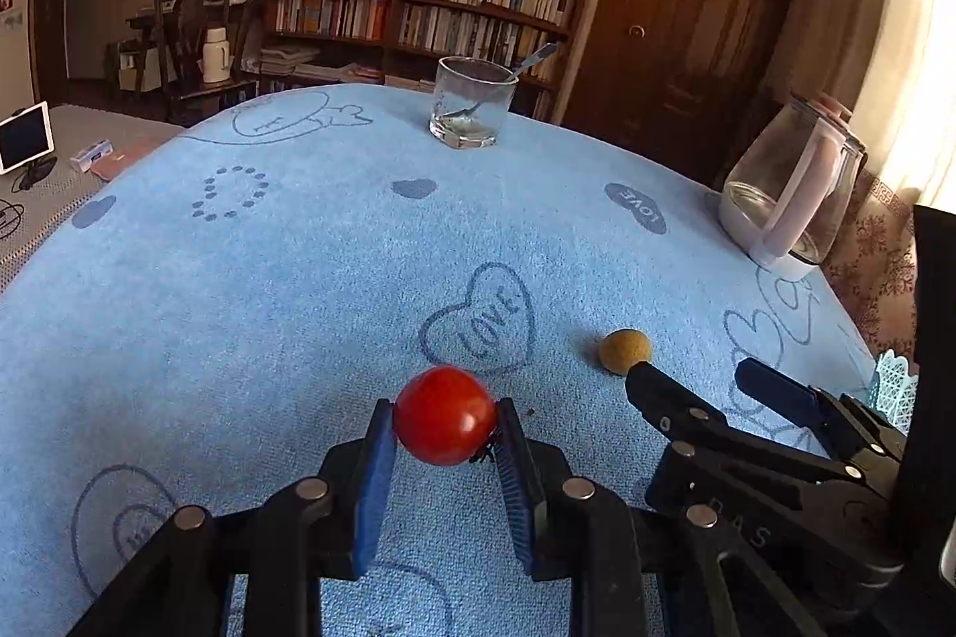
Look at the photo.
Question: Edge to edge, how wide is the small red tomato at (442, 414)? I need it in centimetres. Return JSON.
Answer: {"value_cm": 2.7}

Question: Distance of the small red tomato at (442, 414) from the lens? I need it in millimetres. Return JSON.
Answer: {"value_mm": 106}

